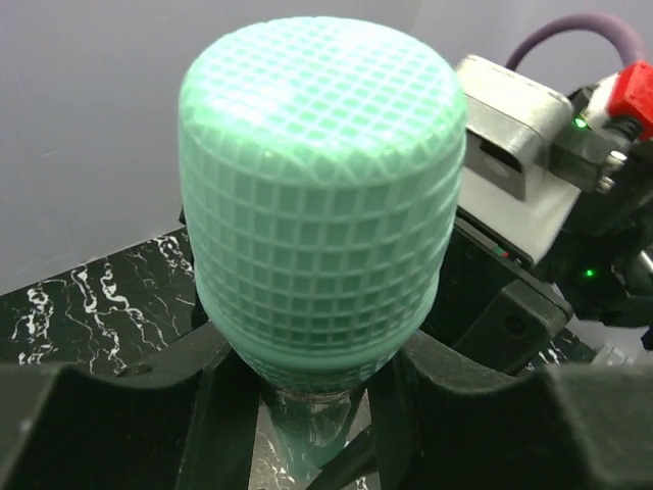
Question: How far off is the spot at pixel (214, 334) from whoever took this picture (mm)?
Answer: Close to 96 mm.

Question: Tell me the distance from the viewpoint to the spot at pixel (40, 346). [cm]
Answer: 62.4 cm or so.

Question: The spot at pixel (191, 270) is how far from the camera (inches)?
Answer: Estimated at 30.8 in.

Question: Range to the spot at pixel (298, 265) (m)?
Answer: The depth is 0.056 m.

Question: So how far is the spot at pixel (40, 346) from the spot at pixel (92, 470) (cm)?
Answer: I'd say 73.1 cm.

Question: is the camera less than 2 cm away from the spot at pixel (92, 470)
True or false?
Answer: false

